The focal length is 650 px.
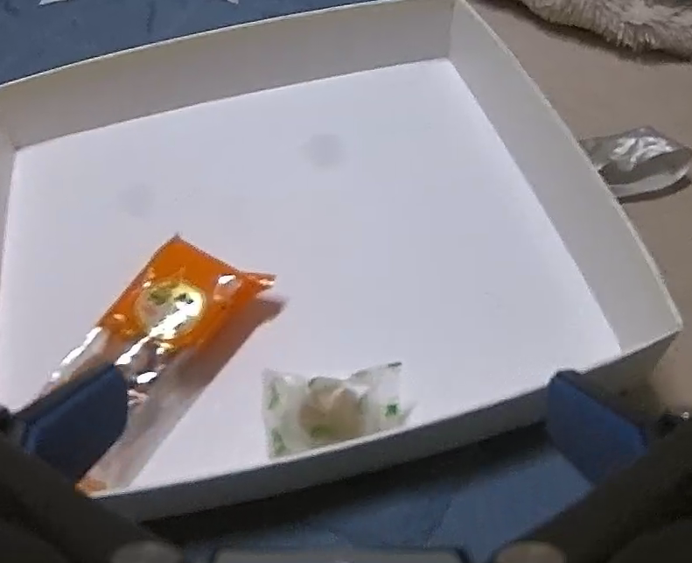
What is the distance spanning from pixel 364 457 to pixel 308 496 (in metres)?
0.04

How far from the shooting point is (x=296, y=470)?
233 mm

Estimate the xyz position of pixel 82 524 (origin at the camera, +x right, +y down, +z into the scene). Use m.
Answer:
(-0.029, 0.027, 0.064)

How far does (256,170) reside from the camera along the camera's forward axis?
37.3 cm

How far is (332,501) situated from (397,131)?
0.23 meters

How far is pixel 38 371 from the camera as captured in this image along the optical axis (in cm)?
29.7

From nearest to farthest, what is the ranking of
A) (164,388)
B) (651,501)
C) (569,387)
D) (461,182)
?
(651,501), (569,387), (164,388), (461,182)

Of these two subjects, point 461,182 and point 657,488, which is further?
point 461,182

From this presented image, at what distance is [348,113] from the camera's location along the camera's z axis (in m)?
0.40

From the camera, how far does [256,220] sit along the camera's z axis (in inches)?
13.77

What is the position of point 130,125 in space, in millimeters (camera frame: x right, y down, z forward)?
(-140, -99, 398)

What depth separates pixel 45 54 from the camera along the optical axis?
0.44 m

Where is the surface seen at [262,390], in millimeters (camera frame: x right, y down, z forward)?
(-38, 50, 292)

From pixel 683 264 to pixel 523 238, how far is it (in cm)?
10.7

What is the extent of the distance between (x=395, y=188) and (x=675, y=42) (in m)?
0.29

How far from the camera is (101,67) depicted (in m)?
0.37

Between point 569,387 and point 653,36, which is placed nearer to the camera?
point 569,387

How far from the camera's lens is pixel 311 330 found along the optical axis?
0.31m

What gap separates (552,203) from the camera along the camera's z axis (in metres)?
0.34

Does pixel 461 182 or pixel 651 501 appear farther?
pixel 461 182

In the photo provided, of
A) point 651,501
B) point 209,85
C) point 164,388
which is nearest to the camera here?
point 651,501

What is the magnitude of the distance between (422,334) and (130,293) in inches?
5.42

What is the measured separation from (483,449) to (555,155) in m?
0.16
